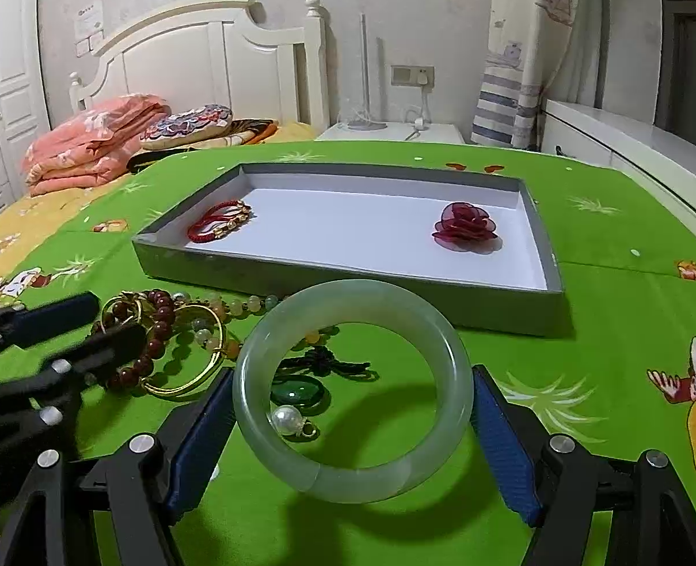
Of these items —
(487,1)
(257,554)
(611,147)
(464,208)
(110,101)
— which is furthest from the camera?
(110,101)

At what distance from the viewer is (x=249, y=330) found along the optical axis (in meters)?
0.202

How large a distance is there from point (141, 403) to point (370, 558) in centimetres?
13.7

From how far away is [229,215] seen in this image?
0.315 meters

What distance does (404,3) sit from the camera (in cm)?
105.4

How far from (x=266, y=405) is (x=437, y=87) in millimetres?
1455

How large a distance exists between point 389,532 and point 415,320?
0.269 ft

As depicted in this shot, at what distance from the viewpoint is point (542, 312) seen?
171 millimetres

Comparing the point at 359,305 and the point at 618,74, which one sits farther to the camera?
the point at 618,74

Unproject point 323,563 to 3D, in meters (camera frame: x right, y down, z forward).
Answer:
(-0.010, 0.103, 0.100)

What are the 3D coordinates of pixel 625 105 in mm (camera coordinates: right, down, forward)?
(810, -521, 704)

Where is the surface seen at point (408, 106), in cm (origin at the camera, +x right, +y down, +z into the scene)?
(24.5, -71.9, 131.6)

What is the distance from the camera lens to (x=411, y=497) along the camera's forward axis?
0.121m

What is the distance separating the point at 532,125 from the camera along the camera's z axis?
80.8 cm

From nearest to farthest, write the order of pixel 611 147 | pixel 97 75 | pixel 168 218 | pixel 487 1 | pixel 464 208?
1. pixel 464 208
2. pixel 168 218
3. pixel 611 147
4. pixel 487 1
5. pixel 97 75

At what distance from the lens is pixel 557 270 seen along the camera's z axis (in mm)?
176

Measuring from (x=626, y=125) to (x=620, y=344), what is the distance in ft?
2.151

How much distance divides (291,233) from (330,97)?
1.294 metres

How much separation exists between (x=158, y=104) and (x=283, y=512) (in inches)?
70.55

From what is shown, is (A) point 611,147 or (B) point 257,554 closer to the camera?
(B) point 257,554

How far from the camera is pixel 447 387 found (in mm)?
103

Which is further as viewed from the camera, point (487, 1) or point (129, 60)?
point (129, 60)

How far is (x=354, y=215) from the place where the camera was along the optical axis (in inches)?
11.87
